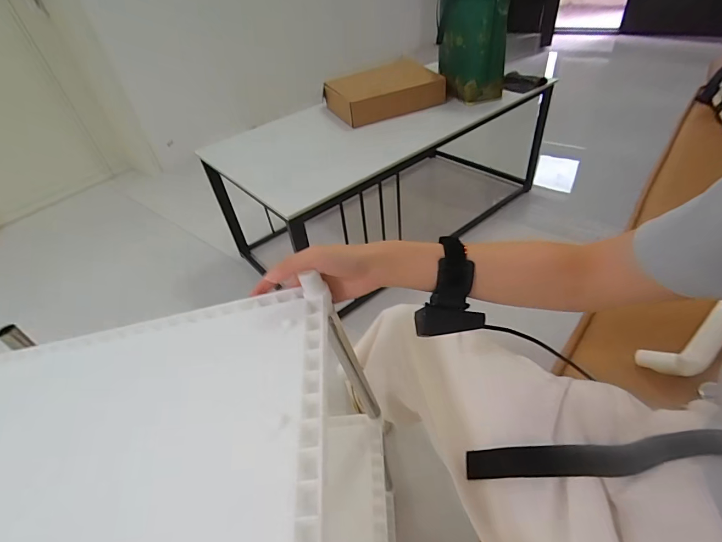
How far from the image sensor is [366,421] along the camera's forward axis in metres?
0.579

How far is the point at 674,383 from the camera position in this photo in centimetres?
56.0

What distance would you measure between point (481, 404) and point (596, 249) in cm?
23.7

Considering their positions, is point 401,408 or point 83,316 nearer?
point 401,408

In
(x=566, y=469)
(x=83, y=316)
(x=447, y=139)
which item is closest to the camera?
(x=566, y=469)

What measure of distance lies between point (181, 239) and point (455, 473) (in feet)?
4.782

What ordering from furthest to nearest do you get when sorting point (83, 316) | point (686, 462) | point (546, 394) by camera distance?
point (83, 316) > point (546, 394) > point (686, 462)

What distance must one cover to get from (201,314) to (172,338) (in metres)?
0.037

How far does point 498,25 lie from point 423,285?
1.186 meters

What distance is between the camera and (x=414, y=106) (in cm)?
128.4

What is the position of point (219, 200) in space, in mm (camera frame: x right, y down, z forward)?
(-501, -250, 1308)

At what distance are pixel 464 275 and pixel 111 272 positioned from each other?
147.4 cm

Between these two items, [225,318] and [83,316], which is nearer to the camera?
[225,318]

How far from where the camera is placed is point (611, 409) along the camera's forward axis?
39.9 cm

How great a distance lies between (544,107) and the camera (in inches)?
57.16

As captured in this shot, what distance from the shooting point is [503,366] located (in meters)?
0.489

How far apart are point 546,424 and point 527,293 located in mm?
176

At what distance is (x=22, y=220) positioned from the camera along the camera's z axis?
75.38 inches

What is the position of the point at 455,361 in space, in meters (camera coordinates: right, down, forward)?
(0.131, 0.125, 0.513)

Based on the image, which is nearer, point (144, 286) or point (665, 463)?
point (665, 463)

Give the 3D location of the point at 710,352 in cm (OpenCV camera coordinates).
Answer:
(51.2, 12.0, 54.3)

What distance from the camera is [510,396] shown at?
46.3 centimetres

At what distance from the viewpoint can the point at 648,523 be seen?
0.311 metres
